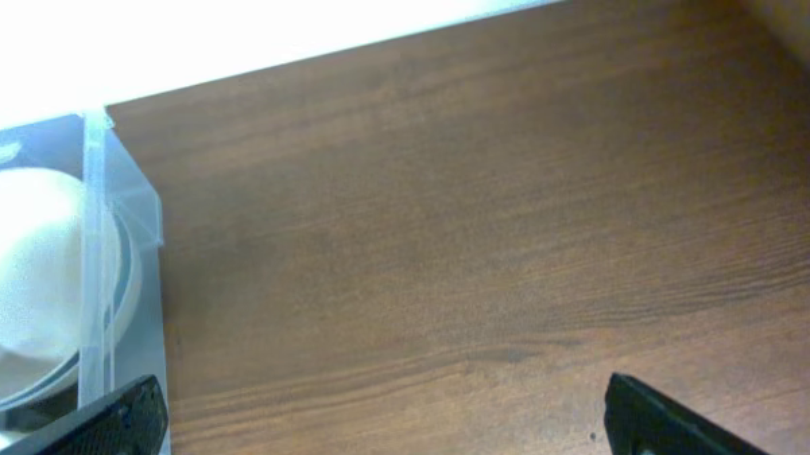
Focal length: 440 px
What's the sideways correction so the jaws line up with the container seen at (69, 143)? -> left: 28.4 centimeters
How far does the arm still need to advance before the fingertips are even with the container? -> around 32.7 centimeters
